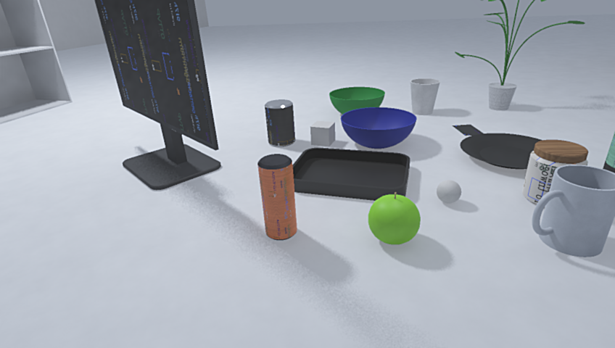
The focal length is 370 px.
Less than 0.65 m between the lens and the mug at 576,210?
yes

camera to the bowl at 378,122 longer than camera to the spot at 510,221?
yes

Please tell me whether the spot at 286,197 or the spot at 114,169 is farther from the camera.
the spot at 114,169

Between the card at 467,130 and the mug at 576,210, how far is it? Answer in meters.
0.545 m

What's the distance to the card at 467,130 from the camera position? Answer in meters.
1.023 m

please estimate depth for the spot at 164,9
Answer in meters.
0.648 m

Along the viewing direction, how far away is the spot at 46,323? Answer in meters.
0.470 m

